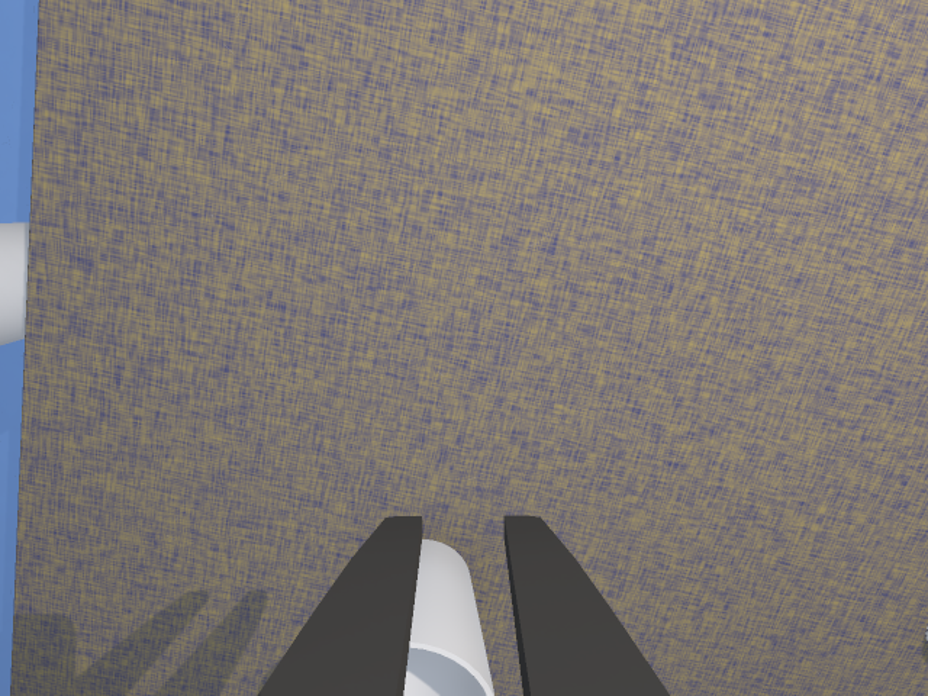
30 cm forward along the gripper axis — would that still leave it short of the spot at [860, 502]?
No

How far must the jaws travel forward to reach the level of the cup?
Roughly 12.7 cm ahead of the tips.

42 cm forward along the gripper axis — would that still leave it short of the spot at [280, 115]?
No

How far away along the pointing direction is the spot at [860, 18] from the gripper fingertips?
20.7 cm in the pointing direction.

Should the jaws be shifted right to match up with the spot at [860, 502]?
Yes

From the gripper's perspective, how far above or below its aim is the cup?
Estimate: 13.3 cm down.

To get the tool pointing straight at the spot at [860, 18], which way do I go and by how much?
It needs 20.6 cm right and 16.8 cm up.

